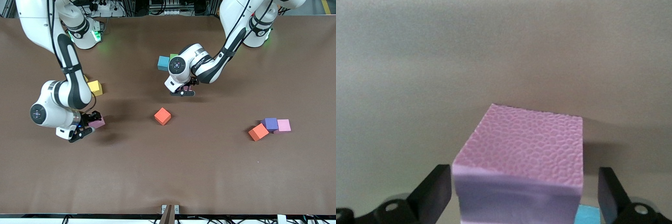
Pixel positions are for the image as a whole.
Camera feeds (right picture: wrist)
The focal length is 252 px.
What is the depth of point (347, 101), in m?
0.182
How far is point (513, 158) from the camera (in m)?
0.119
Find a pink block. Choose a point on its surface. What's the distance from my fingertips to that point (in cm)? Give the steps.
Where the fingertips would meet: pixel (525, 179), depth: about 16.4 cm
Pink block: pixel (523, 170), depth: about 11.4 cm
Ahead = object depth - fingertip depth = 11.4 - 16.4 = -5.0 cm
Right of the fingertips: about 0.2 cm
Down from the fingertips: about -2.4 cm
Distance = sqrt(ahead^2 + right^2 + down^2) = sqrt((-5.0)^2 + 0.2^2 + (-2.4)^2) = 5.5 cm
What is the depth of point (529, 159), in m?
0.120
